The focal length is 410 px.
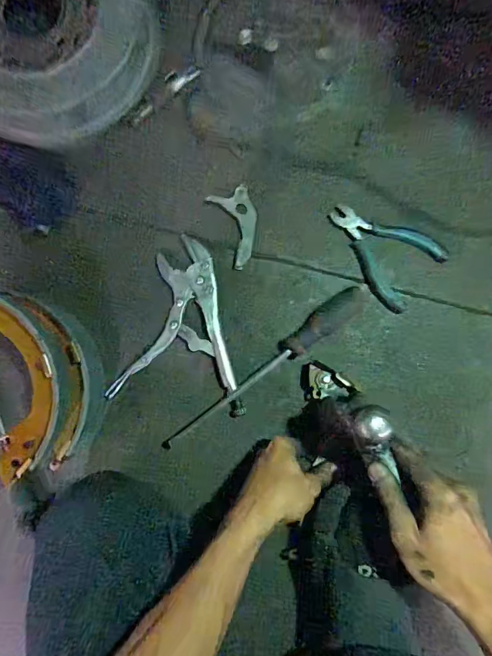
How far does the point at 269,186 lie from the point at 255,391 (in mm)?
271

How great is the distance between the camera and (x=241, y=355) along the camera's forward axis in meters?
0.518

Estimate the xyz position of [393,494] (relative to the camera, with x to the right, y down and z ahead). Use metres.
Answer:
(0.131, 0.148, 0.363)

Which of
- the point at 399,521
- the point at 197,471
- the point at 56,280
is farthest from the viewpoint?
the point at 56,280

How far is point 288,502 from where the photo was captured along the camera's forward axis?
40.4 cm

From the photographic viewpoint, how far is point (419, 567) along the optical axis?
33.8cm

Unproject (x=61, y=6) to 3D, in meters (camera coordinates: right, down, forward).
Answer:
(-0.230, -0.401, 0.509)

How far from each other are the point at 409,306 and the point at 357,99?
285 mm

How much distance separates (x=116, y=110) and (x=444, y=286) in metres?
0.478

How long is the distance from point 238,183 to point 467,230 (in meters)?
0.299

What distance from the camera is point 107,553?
40.2 cm

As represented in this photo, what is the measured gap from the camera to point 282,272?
0.534m

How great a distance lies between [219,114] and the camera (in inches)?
21.79

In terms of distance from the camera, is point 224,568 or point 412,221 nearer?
point 224,568

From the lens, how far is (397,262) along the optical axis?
52.1 cm

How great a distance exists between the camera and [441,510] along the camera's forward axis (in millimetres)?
336

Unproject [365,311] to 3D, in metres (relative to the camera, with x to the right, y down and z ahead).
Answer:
(0.153, -0.021, 0.521)

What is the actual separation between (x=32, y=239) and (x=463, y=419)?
59.4cm

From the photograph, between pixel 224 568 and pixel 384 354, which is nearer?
pixel 224 568

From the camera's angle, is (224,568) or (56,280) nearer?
(224,568)

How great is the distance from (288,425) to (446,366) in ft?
0.700

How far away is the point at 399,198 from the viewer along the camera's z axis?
53.0 centimetres

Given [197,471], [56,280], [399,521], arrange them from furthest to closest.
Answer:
[56,280], [197,471], [399,521]
